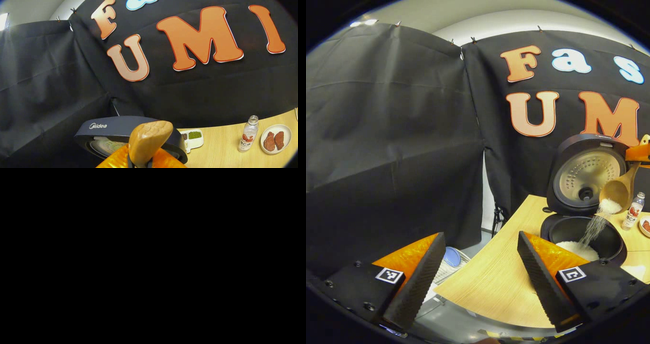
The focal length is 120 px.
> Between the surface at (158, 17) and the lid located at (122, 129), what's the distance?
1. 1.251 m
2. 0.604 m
2
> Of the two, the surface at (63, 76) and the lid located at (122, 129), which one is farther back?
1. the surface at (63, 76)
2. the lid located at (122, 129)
1
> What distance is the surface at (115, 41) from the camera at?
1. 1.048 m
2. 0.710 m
2
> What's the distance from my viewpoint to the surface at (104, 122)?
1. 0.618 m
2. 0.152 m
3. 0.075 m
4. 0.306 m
2
